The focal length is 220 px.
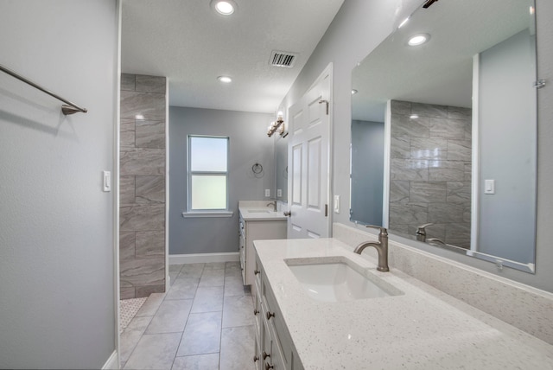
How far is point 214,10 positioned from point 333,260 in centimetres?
184

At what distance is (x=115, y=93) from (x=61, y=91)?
0.49m

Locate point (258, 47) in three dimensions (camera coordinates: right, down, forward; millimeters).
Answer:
(-160, -1244, 2018)

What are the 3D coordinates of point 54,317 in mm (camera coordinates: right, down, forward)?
(-942, 562, 947)

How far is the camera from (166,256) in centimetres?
270

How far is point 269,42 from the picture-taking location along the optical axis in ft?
6.40

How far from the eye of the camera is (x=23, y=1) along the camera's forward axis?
0.82 m

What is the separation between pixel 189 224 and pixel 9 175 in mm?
2998

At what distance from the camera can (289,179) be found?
2.52m

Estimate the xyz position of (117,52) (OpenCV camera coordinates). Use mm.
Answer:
(-1052, -875, 1475)

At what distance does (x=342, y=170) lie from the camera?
1499 millimetres

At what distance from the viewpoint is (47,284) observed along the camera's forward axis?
0.92 meters

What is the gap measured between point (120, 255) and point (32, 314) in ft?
6.45

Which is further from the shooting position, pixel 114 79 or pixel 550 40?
pixel 114 79

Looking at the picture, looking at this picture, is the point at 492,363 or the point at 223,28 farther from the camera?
the point at 223,28

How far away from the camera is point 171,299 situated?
2.46 metres

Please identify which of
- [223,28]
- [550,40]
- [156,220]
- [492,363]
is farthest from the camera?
[156,220]

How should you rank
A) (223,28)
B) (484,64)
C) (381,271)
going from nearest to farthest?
1. (484,64)
2. (381,271)
3. (223,28)

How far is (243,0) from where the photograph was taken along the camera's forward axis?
1501 mm

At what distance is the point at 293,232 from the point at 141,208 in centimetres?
180

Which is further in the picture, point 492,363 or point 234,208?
point 234,208

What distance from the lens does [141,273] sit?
2.60 m

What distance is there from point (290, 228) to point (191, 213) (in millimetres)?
1990
